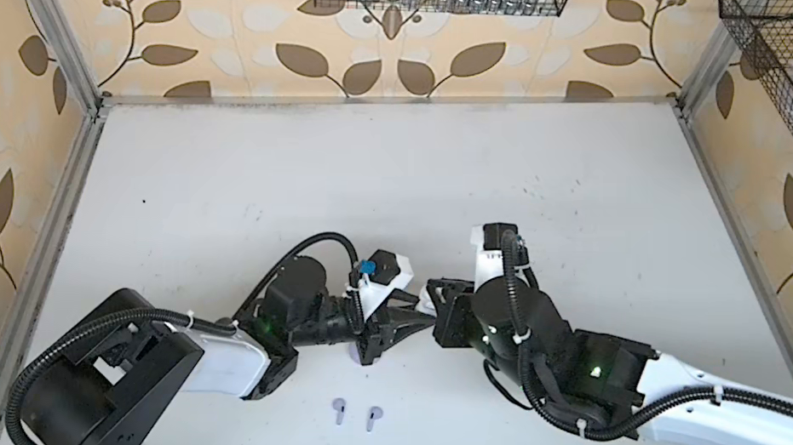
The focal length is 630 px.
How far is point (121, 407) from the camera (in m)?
0.466
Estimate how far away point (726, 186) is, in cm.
114.8
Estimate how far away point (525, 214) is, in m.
1.067
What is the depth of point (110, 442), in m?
0.453
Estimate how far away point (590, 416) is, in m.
0.548
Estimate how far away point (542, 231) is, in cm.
104.9
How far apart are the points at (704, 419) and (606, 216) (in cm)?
59.2
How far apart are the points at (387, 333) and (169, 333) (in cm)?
29.9
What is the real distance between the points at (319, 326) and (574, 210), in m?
0.535
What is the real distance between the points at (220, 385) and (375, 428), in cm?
31.4
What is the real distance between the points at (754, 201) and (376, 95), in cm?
69.4
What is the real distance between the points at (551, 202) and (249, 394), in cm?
62.5
